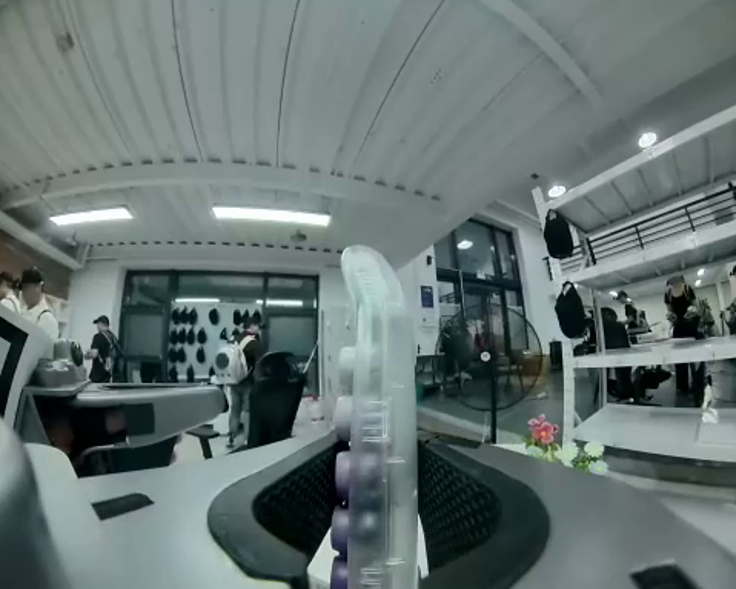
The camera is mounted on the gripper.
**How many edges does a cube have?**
Twelve edges

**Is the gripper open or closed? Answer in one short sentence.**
The gripper looks closed.

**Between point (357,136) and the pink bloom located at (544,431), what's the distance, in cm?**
224 centimetres

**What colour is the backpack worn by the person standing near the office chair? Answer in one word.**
White

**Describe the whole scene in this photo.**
A wide-angle view shows a large indoor workspace with a ribbed ceiling, long lights, and big dark-framed windows or doors. Several people stand in the background, with a black chair and desks on the left and white shelving on the right. A translucent, upright piece with purple parts along one side fills the centre foreground, and a few flowers are visible to the right.

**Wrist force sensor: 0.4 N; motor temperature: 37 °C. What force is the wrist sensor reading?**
0.4 N

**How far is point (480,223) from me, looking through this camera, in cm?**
629 centimetres

